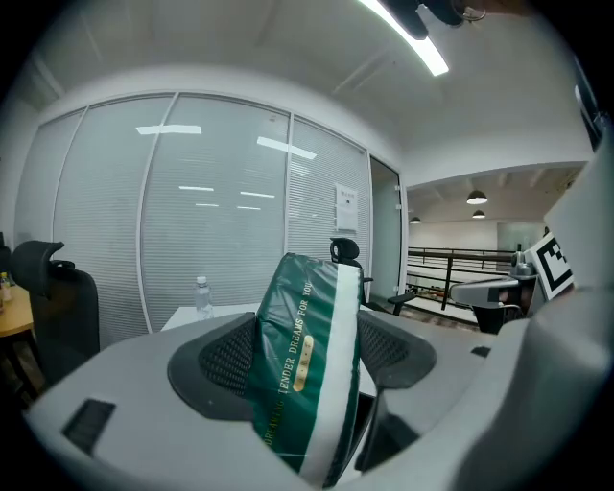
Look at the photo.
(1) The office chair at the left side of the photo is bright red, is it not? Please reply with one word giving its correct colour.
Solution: Black.
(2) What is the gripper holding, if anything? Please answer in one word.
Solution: Package.
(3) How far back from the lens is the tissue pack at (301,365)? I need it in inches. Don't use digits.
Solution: three inches
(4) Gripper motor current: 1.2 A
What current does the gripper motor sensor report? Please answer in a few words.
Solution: It reports 1.2 A.
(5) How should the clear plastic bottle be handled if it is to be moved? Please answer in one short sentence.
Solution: Grasp it gently around the body and keep it upright.
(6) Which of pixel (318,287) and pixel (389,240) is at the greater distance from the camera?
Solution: pixel (389,240)
